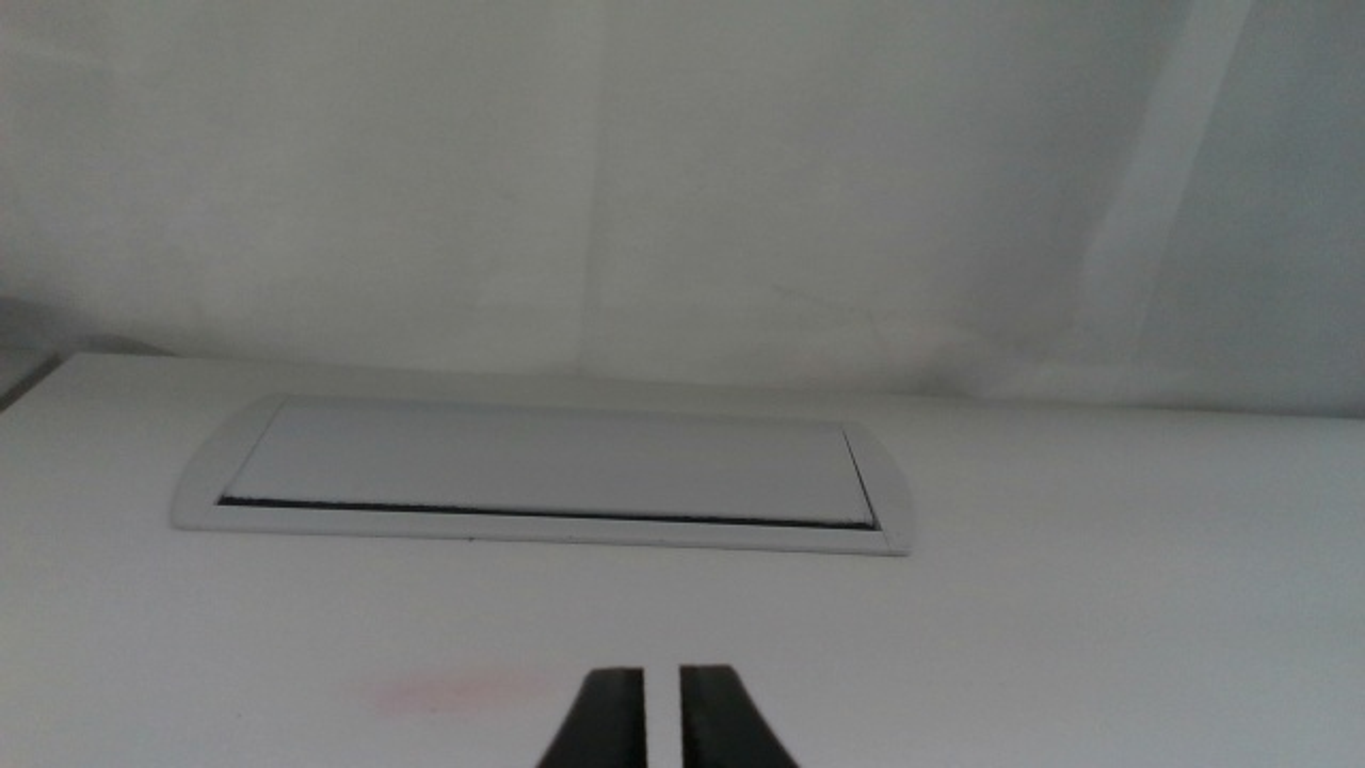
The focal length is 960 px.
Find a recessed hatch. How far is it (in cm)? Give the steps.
Location: (320, 466)
Opposite edges: (195, 459), (902, 491)
Apparent span = √((902 - 195)² + (491 - 459)²) = 708 px
True span ≈ 34.2 cm
Depth = focal length · true span / apparent span = 960 · 34.2 / 708 = 46.4 cm
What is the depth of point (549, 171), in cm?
50.7
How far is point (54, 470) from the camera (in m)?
0.446
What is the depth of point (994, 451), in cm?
53.9
